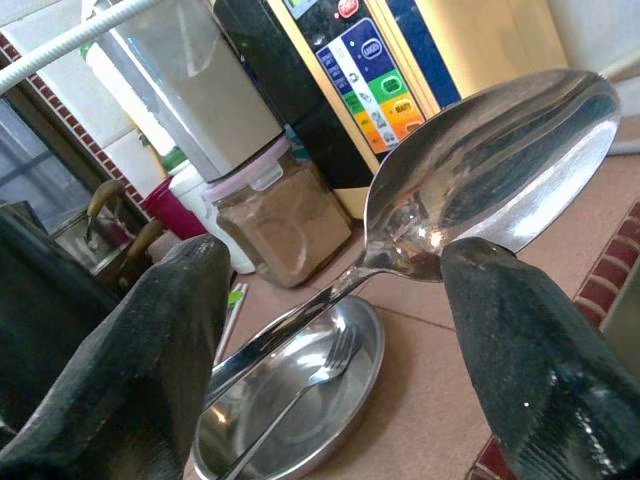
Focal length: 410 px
Compute the depth of the fork at pixel (x=316, y=375) in camera coordinates. (in centimeters) No need to be exact. Use a full sentence.
In this image, the depth of the fork at pixel (x=316, y=375) is roughly 32 cm.

How far into the scene is the surface at (x=612, y=186), counting from the camera? (in centimeters) No need to be exact. Use a full sentence.
The photo places the surface at (x=612, y=186) at a depth of 31 cm.

depth from camera for the spoon at pixel (x=490, y=165)
(in centimeters) No need to be exact. Use a full sentence.
From the lens, the spoon at pixel (x=490, y=165) is about 13 cm away.

Distance to the surface at (x=242, y=261) exceeds distance to the surface at (x=342, y=152) by how much? (in centimeters) No need to be exact. Use a full sentence.
In this image, the surface at (x=242, y=261) is behind the surface at (x=342, y=152) by roughly 18 cm.

